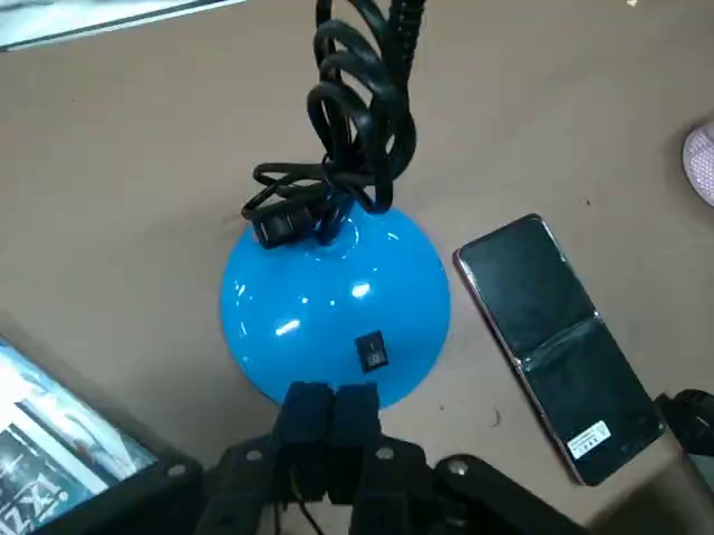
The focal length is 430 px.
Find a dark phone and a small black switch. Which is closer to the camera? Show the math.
Dark phone: at (558, 347), depth: about 28.1 cm
Small black switch: at (370, 352), depth: about 22.8 cm
Comparison: 22.8 < 28.1
Closer to the camera: small black switch
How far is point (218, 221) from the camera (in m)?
0.265
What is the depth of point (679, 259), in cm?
32.6
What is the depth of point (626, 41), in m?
0.372
